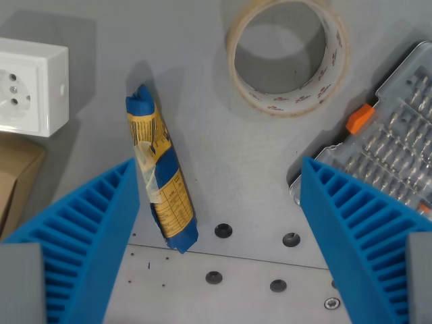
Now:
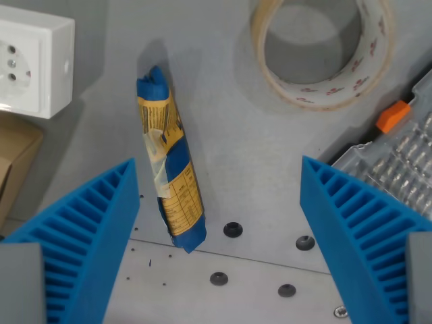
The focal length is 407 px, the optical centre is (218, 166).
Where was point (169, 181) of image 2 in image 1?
[159, 187]
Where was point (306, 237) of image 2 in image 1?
[293, 235]
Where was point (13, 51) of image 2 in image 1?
[14, 79]
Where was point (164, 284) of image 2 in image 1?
[163, 285]
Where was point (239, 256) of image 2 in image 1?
[231, 255]
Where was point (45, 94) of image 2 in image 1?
[44, 115]
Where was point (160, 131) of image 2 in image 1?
[149, 143]
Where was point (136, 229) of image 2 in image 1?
[134, 234]
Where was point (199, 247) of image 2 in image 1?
[192, 248]
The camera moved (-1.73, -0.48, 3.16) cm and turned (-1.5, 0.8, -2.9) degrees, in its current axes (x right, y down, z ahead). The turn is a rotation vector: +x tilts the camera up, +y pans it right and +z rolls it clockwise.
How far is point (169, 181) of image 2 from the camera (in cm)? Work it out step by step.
In image 1: (159, 187)
Lens distortion: small
With the camera's turn undone = (159, 187) rotated by (1.5, -0.8, 2.9) degrees = (153, 173)
Shift in x = 153 − 169 = -16 px
Pixels from centre = 153 − 218 = -65 px
Depth = (focal length × move right − pixels from centre × move ahead) ÷ shift = (407 × (-1.73) − (-65) × 3.16) ÷ (-16) = (-704.11 − (-205.4)) ÷ (-16) = -498.71 ÷ (-16) = 31.2 cm
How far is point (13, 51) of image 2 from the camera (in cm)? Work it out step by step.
In image 1: (14, 79)
Lens distortion: small
With the camera's turn undone = (14, 79) rotated by (1.5, -0.8, 2.9) degrees = (11, 57)
Shift in y = 57 − 51 = 6 px, too small to triangulate
Estimated depth ≈ 28.1 cm
